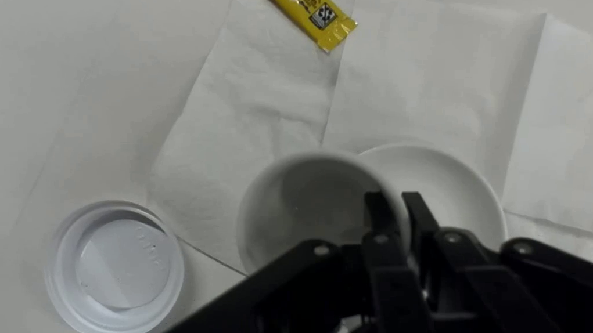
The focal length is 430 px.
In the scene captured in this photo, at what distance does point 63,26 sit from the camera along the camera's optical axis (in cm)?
30.6

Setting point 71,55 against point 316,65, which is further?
point 71,55

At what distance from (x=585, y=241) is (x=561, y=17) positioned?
143mm

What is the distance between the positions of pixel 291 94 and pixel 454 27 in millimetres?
114

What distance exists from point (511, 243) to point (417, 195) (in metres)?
0.044

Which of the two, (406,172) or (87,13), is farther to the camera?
(87,13)

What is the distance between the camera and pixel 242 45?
0.947 feet

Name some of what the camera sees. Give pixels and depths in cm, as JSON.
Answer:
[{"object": "side plate", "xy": [460, 194], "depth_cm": 26.4}, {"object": "white lid-like dish", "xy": [114, 270], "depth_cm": 30.1}, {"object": "coffee cup", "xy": [298, 200], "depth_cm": 20.5}]

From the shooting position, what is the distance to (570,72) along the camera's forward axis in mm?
262

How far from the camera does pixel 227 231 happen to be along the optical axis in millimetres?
289

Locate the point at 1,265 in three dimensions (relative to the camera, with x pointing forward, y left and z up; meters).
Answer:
(0.316, 0.210, -0.071)

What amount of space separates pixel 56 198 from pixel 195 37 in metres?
0.150

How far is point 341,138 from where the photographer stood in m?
0.280

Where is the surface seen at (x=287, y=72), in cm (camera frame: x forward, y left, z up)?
(28.5, 0.6, 6.3)

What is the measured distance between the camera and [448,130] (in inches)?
10.69

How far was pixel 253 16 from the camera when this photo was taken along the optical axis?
0.287m

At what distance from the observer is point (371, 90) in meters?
0.277
